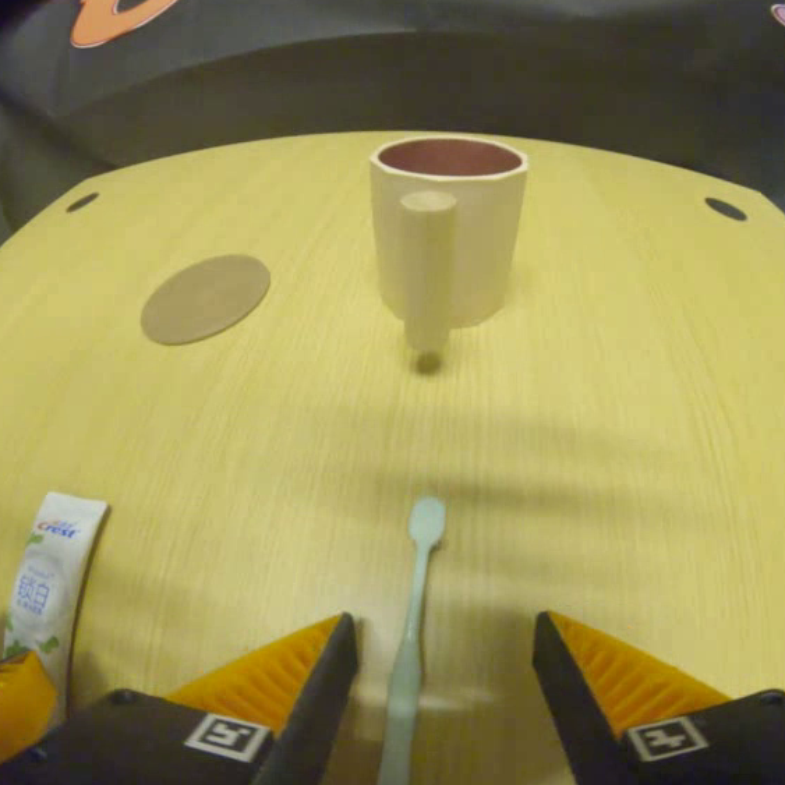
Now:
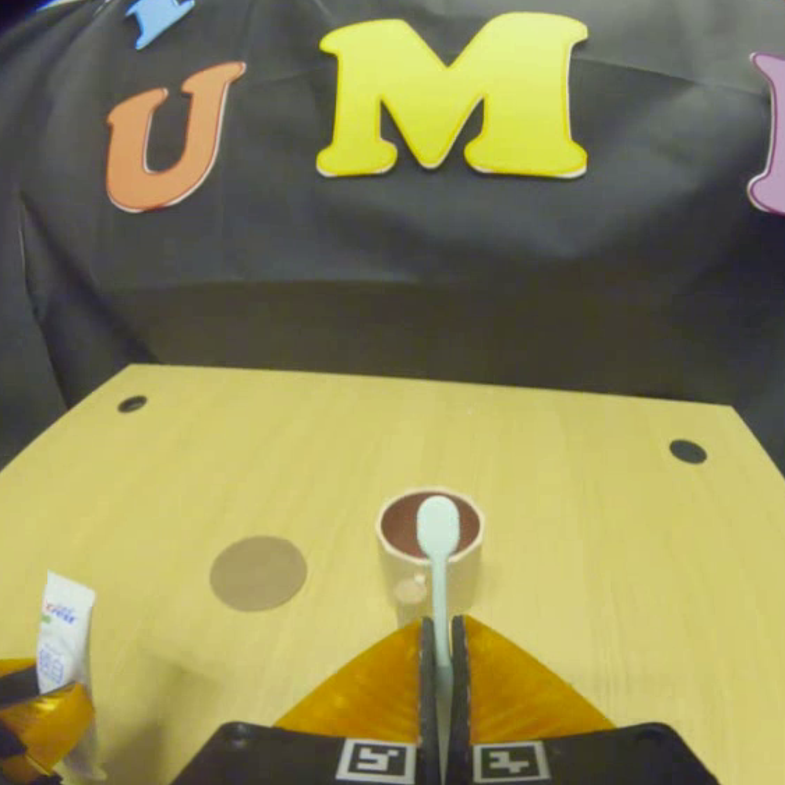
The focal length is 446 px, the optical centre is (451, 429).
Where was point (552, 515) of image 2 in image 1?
[588, 233]
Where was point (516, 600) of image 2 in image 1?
[560, 305]
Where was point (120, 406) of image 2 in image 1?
[69, 208]
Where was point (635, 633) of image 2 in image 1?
[719, 362]
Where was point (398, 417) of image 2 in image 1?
hidden
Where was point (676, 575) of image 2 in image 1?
[746, 312]
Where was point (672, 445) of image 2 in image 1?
[708, 201]
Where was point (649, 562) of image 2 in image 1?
[712, 293]
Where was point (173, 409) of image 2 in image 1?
[126, 193]
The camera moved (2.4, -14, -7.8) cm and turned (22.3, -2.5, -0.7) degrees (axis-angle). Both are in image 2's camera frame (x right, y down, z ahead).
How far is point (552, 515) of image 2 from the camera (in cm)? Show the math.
Match in image 1: (588, 233)
Lens distortion: too large to triangulate
Depth by eye ≈ 42.4 cm
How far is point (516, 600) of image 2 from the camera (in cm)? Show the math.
Match in image 1: (560, 305)
Lens distortion: too large to triangulate
Depth by eye ≈ 33.8 cm
